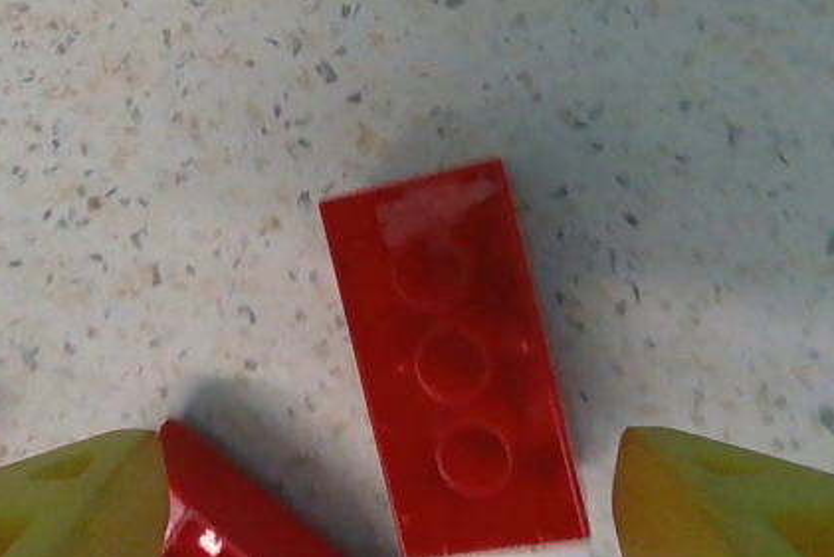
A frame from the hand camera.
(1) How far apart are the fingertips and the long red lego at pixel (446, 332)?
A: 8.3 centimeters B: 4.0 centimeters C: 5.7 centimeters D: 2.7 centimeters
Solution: B: 4.0 centimeters
